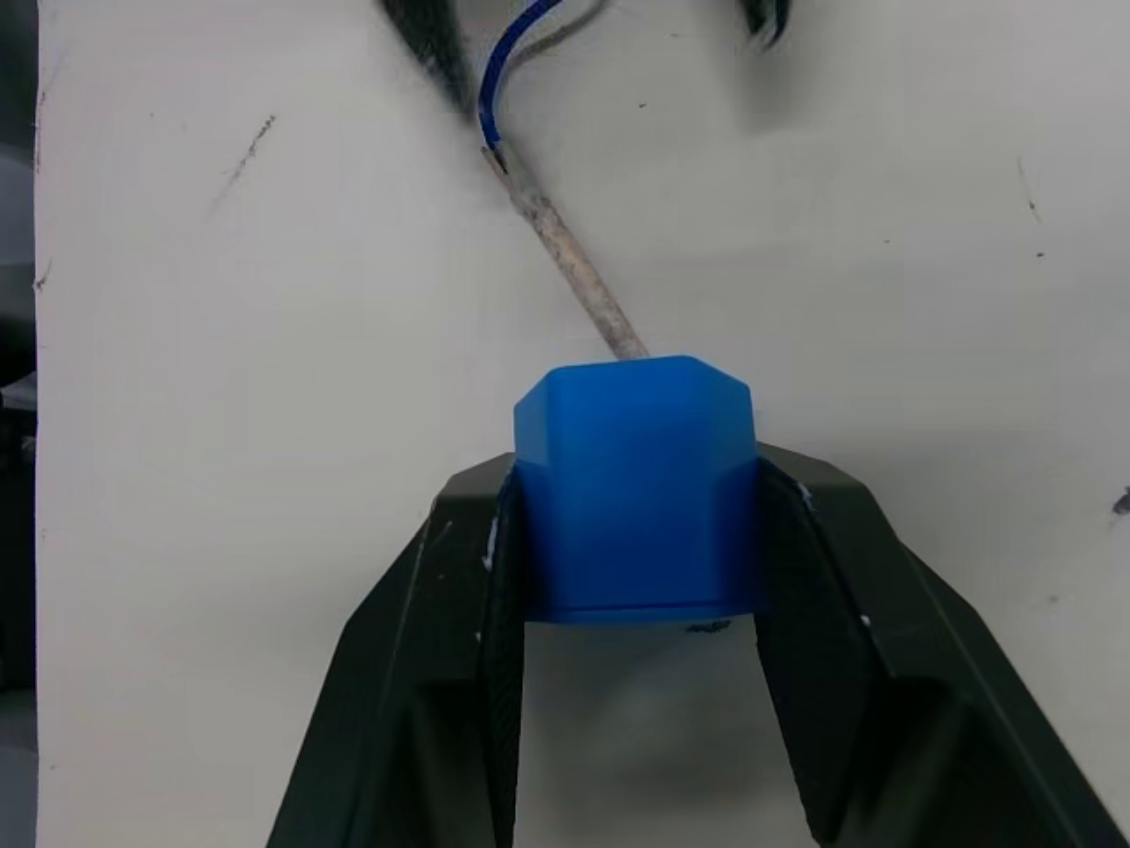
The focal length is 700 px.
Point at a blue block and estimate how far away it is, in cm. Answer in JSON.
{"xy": [638, 451], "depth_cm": 7.8}
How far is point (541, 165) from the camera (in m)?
0.121
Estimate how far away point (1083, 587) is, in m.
0.094
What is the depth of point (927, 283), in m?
0.109
